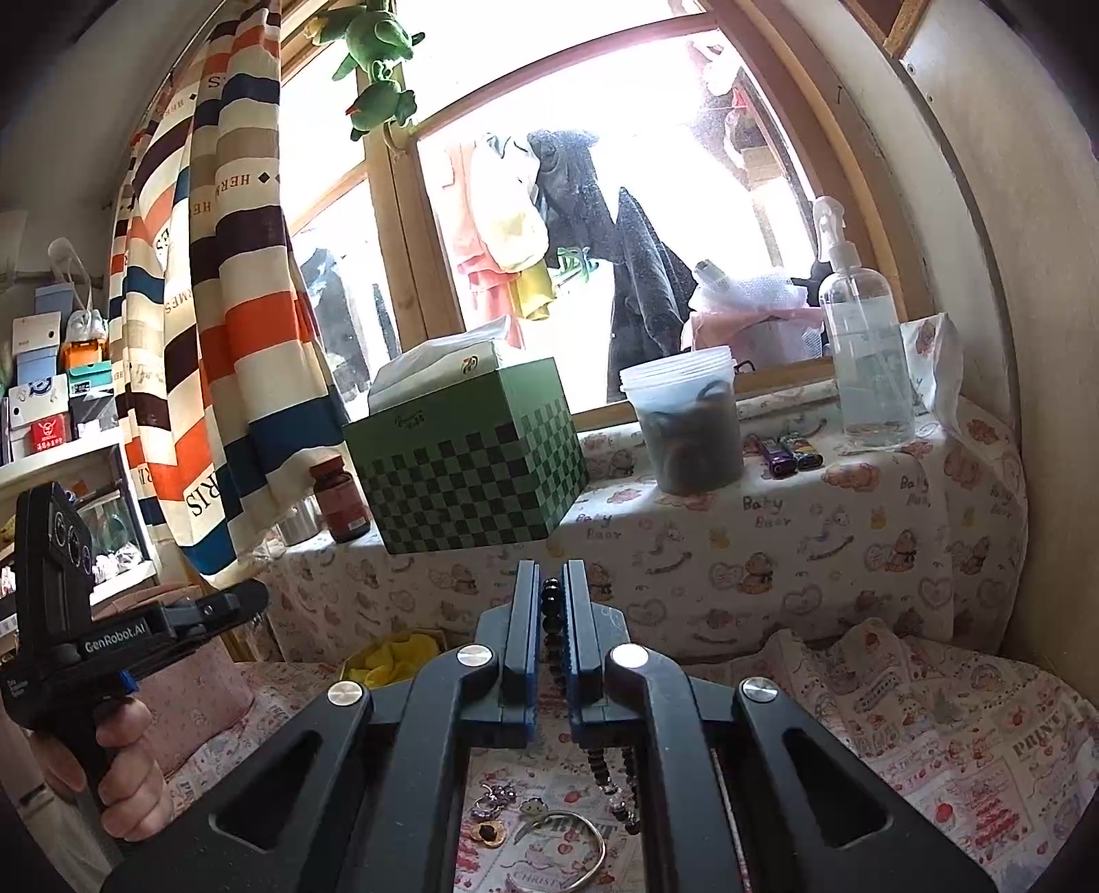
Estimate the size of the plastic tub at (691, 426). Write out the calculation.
Physical size ~ 10.8 cm
Edges: (672, 355), (708, 491)
Apparent size = sqrt((708 - 672)**2 + (491 - 355)**2) = 141 px
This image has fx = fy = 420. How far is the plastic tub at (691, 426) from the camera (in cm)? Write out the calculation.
Distance from the camera = focal length * physical size / apparent size = 420 * 10.8 / 141 = 32.2 cm
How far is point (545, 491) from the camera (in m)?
0.327
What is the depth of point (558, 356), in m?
0.818
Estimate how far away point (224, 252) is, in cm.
35.2
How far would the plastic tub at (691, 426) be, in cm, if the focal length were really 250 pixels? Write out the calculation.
Distance from the camera = focal length * physical size / apparent size = 250 * 10.8 / 141 = 19.1 cm
